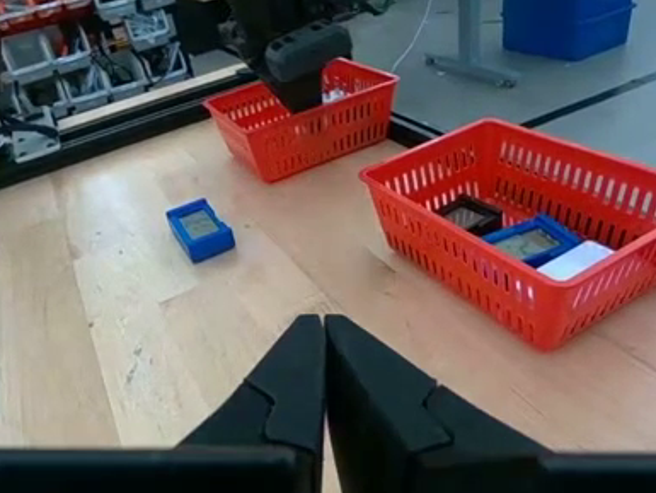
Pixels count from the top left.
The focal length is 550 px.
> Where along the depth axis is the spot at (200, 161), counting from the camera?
55 cm
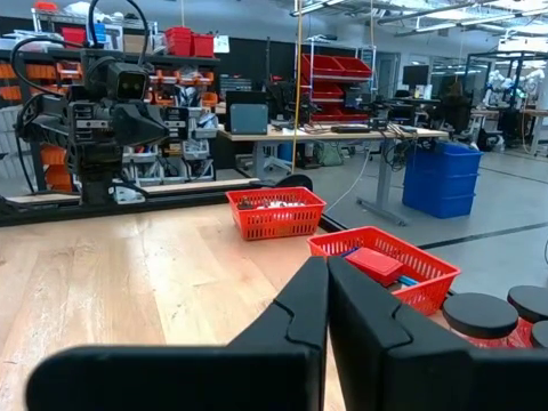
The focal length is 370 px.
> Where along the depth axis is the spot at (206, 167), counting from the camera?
234 cm
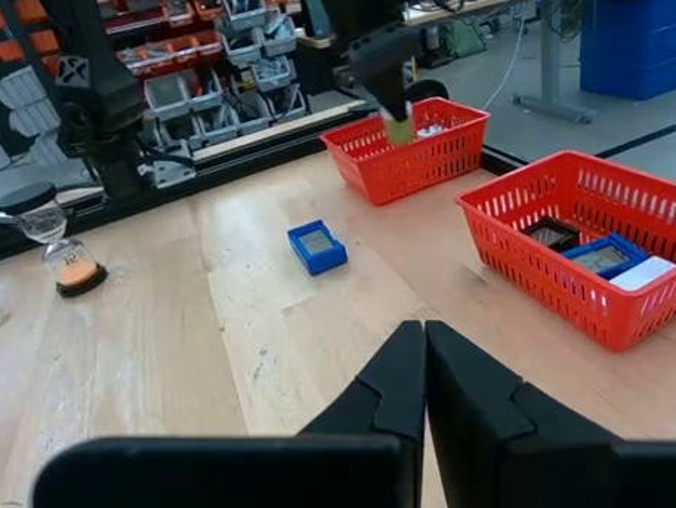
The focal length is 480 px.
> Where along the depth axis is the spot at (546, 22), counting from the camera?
254 cm
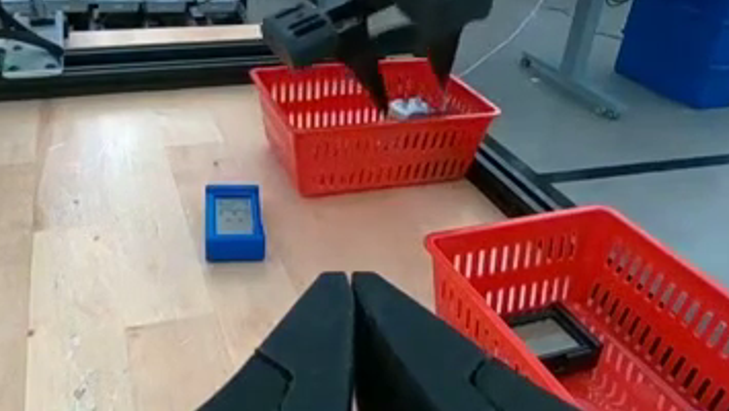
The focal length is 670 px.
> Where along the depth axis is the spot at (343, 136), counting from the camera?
43 cm
